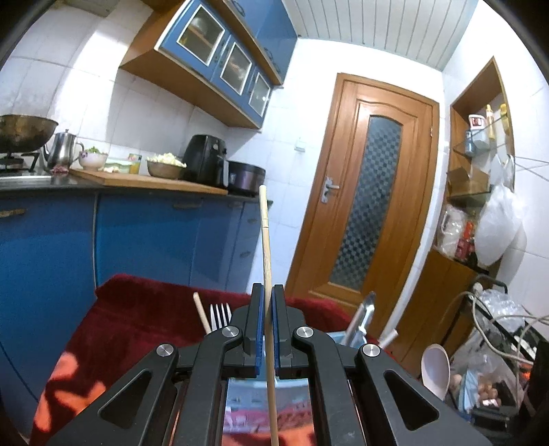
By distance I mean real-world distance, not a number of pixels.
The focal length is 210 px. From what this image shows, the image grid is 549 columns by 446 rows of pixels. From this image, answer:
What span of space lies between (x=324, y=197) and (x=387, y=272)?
0.709 m

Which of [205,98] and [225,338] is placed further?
[205,98]

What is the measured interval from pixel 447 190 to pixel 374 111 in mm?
764

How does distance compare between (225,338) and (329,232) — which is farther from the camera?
(329,232)

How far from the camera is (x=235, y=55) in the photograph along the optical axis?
0.871 meters

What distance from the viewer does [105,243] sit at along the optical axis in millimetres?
445

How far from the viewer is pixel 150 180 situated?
567 mm

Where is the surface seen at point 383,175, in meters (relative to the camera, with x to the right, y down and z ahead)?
(0.791, -0.418, 1.288)

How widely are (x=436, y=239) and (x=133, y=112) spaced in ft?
6.208

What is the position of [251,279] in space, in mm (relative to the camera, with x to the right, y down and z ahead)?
(-146, 357, 1669)

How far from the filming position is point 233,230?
3.813 feet

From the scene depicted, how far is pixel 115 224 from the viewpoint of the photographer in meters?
0.464

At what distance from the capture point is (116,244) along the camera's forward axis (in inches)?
18.92

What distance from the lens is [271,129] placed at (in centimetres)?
148.7

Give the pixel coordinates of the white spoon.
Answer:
(435, 370)

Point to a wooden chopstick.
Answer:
[265,240]

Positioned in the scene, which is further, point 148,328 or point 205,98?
point 205,98

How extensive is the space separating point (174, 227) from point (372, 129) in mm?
1416

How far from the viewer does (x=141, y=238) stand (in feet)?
1.876
